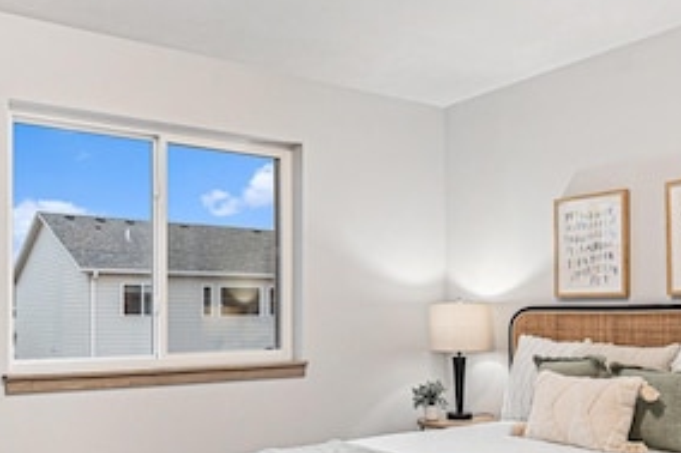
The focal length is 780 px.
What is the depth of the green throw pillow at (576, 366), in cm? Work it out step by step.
Opposite edges: (534, 364), (609, 367)
True size ~ 32.4 cm
Apparent size = sqrt((609 - 534)**2 + (367 - 364)**2) = 75 px
Depth = focal length * true size / apparent size = 780 * 32.4 / 75 = 337.0 cm
